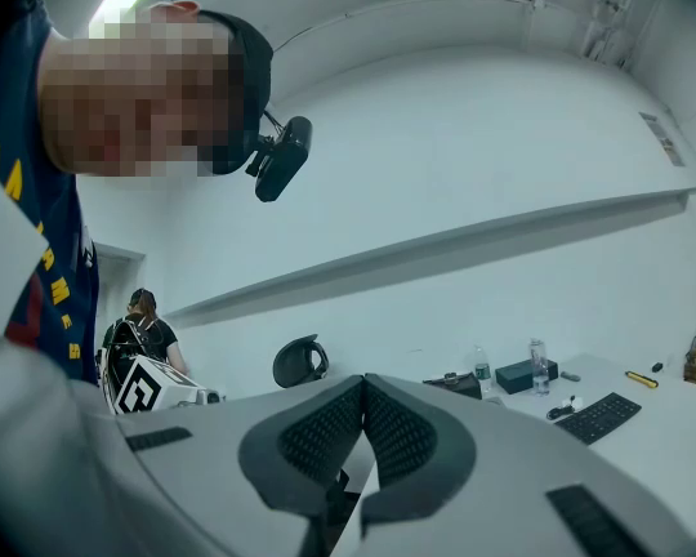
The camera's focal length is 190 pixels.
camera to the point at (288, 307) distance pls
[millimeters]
The point at (288, 307) sits about 1147 mm away.
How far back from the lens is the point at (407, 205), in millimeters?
Somewhere near 811 mm.
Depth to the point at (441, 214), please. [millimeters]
I'd estimate 749 mm.
